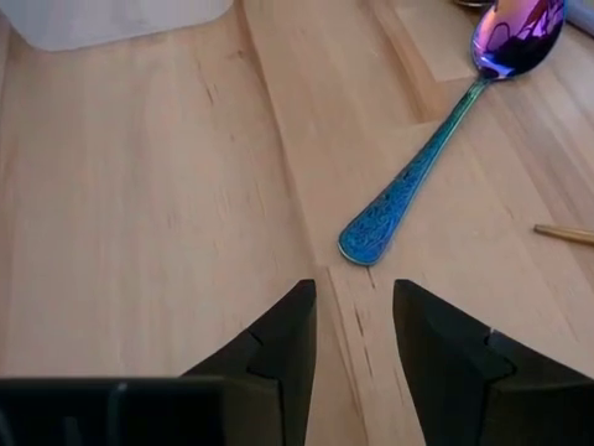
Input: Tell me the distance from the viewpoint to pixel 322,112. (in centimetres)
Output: 21.5 cm
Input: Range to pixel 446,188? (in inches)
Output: 7.5 in
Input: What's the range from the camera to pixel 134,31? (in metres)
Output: 0.243 m
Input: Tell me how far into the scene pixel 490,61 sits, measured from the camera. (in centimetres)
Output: 21.9 cm
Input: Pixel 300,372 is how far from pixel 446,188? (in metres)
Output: 0.144 m
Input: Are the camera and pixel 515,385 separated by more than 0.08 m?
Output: no
